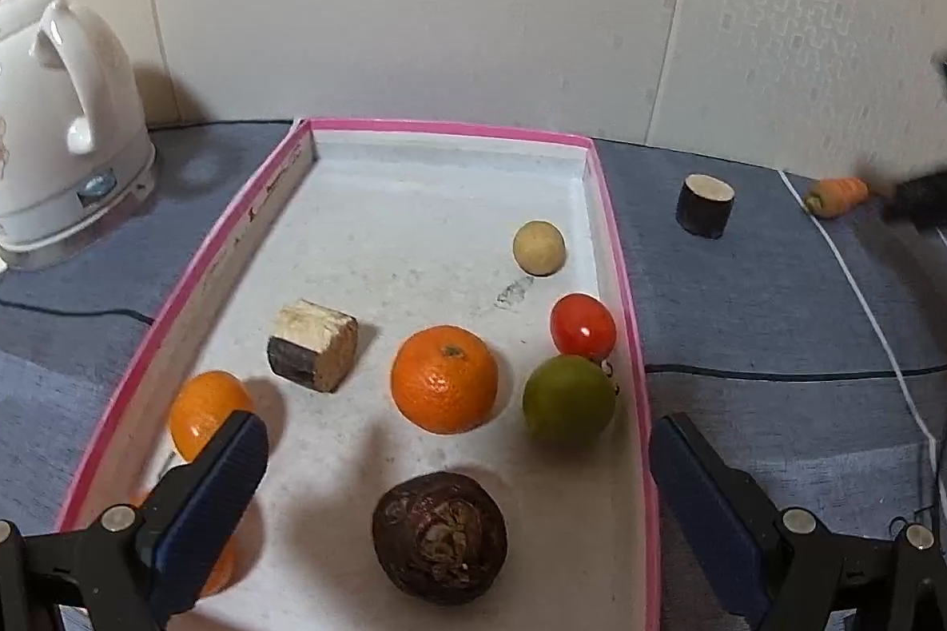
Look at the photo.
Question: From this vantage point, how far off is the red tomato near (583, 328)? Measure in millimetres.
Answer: 191 millimetres

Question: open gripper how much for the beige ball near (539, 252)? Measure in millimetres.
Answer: 26 millimetres

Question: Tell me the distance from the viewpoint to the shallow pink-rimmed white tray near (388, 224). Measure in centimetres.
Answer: 26.9 centimetres

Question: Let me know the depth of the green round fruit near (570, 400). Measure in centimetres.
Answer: 15.9 centimetres

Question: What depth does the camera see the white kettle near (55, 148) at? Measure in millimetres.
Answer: 211 millimetres

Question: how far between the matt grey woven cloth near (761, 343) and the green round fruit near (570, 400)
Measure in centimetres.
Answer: 12.7 centimetres

